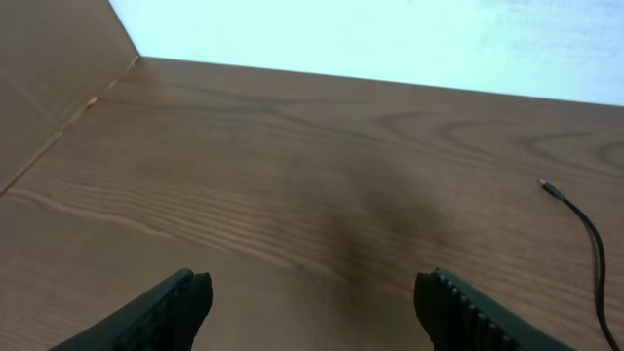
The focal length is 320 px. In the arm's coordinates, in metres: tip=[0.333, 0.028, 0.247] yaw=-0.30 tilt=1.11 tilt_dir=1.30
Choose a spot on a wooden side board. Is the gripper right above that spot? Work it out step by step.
Wooden side board: pixel (313, 185)
Going straight down, the gripper lands: below the picture
Offset right in the picture ≈ -0.016 m
Offset up in the picture ≈ 0.223 m
Picture right, in the arm's axes = (cos(yaw), sin(yaw)) = (cos(-0.30), sin(-0.30)) = (0.955, -0.296)
Picture up, in the arm's axes = (-sin(yaw), cos(yaw)) = (0.296, 0.955)
Move = offset right * picture right + offset up * picture up = -0.016 * (0.955, -0.296) + 0.223 * (0.296, 0.955) = (0.051, 0.218) m
Target = tip + move = (0.333, 0.028) + (0.051, 0.218) = (0.384, 0.246) m
Distance to move = sqrt(0.051^2 + 0.218^2) = 0.224 m
Lined up (within 0.02 m)? 0.224 >= 0.02, so no
